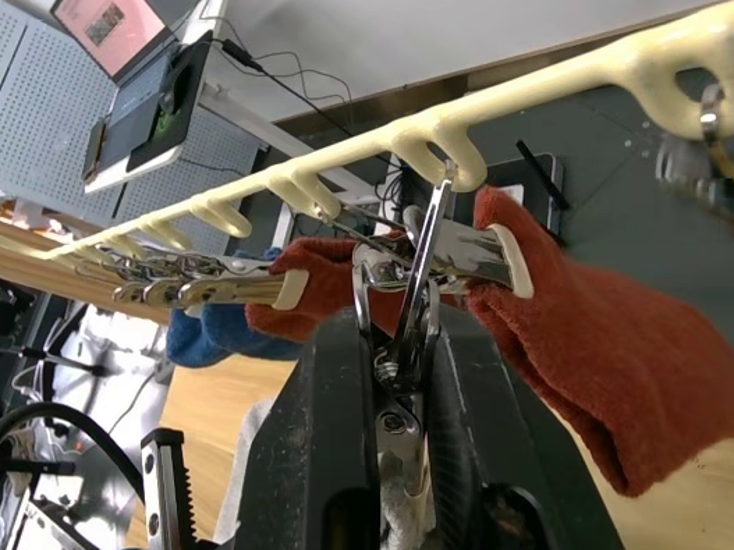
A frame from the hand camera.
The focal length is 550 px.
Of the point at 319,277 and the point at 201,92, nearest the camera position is the point at 319,277.
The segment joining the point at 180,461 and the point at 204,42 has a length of 1050 mm.
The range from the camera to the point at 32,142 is 1507 mm.
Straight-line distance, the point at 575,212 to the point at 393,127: 1059 mm.
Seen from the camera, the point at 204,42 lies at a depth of 1052 mm.
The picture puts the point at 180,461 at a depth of 184 mm.
